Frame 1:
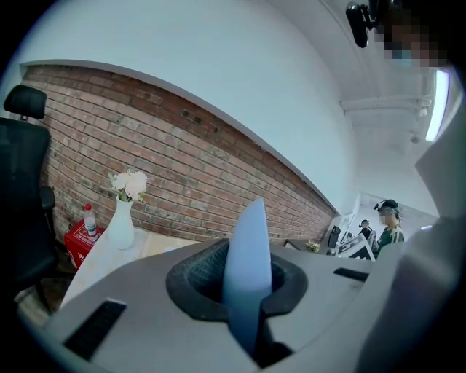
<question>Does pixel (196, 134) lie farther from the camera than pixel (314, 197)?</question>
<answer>no</answer>
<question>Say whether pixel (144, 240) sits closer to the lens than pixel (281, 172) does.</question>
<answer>yes</answer>
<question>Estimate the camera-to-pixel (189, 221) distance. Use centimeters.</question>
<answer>It's roughly 68.8 centimeters from the lens.</answer>
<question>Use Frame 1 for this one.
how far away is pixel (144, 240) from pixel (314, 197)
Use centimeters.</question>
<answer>approx 180.1 centimeters</answer>
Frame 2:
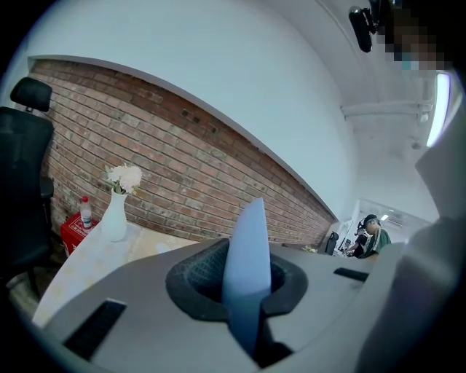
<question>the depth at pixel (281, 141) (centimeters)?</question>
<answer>70.2 centimeters, roughly.</answer>
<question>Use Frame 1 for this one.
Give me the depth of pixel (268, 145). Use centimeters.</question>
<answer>Somewhere near 67.8 centimeters.</answer>
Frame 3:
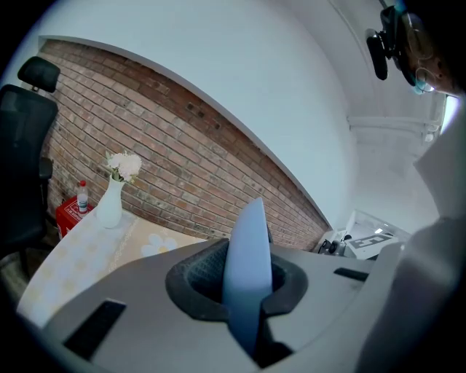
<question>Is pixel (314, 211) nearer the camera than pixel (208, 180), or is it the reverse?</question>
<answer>It's pixel (208, 180).</answer>
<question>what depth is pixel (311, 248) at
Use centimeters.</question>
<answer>Approximately 206.0 centimeters.</answer>
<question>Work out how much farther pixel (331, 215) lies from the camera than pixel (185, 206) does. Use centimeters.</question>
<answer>90.6 centimeters, approximately.</answer>
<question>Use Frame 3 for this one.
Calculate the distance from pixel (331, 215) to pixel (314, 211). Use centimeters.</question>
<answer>That's roughly 58.6 centimeters.</answer>
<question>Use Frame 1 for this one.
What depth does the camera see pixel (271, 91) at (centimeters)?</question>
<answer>57.2 centimeters from the camera.</answer>
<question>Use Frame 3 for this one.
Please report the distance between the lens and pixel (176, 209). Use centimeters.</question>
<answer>66.9 centimeters or so.</answer>
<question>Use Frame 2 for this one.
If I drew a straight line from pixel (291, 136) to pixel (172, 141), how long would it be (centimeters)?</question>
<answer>Roughly 81.1 centimeters.</answer>
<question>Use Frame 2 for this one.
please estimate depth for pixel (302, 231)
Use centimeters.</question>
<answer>Somewhere near 141.1 centimeters.</answer>
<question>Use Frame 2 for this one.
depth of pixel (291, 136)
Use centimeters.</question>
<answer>About 73.3 centimeters from the camera.</answer>
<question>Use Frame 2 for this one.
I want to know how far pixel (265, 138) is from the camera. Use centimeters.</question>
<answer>I'd estimate 64.5 centimeters.</answer>
